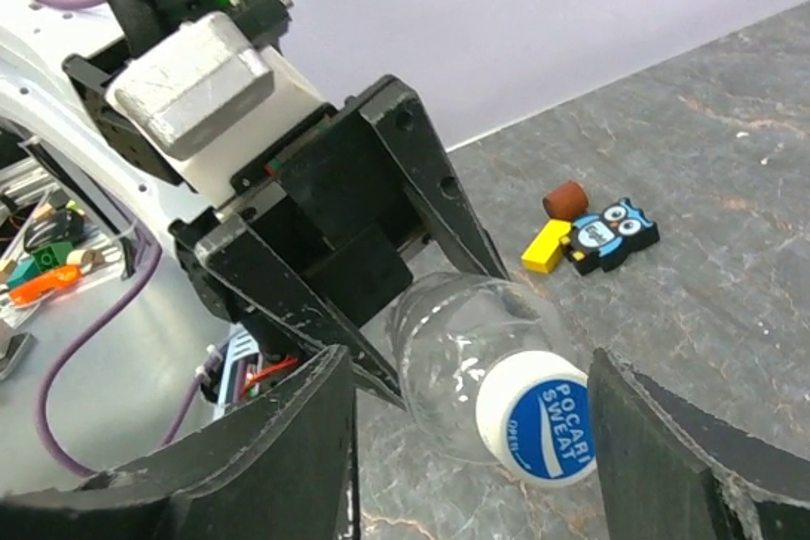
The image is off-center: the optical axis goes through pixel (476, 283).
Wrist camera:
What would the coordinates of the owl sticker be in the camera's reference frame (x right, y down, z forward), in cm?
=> (11.1, -4.0, 50.6)
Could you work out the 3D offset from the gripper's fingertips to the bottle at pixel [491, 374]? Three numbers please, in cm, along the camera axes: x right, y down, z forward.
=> (0.5, 0.7, 1.9)
